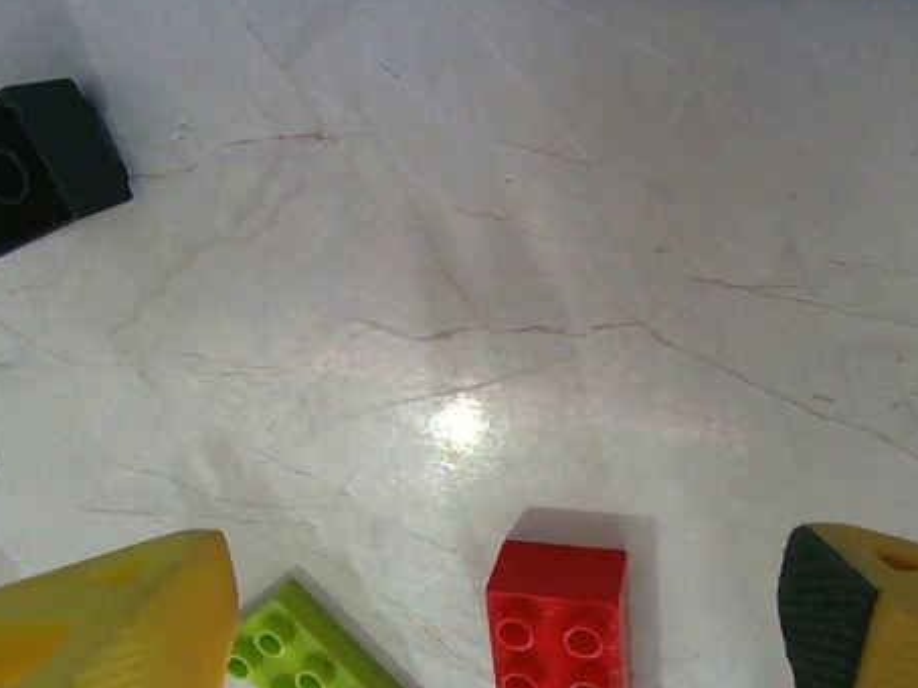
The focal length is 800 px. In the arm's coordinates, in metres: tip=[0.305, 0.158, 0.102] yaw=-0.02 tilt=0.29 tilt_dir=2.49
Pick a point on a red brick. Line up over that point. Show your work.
Red brick: pixel (557, 654)
Spot straight below the gripper: (599, 314)
Error right in the picture ≈ -0.005 m
Error up in the picture ≈ -0.080 m
Picture right, in the arm's axes = (cos(yaw), sin(yaw)) = (cos(-0.02), sin(-0.02)) = (1.000, -0.020)
Picture up, in the arm's axes = (-sin(yaw), cos(yaw)) = (0.020, 1.000)
Move = error right · picture right + error up · picture up = -0.005 · (1.000, -0.020) + (-0.080) · (0.020, 1.000) = (-0.007, -0.080) m
Goal = tip + move = (0.305, 0.158) + (-0.007, -0.080) = (0.298, 0.078) m
Length of the move = √((-0.007)² + (-0.080)²) = 0.080 m
Lined up before moving (within 0.02 m)? 0.080 ≥ 0.02, so no
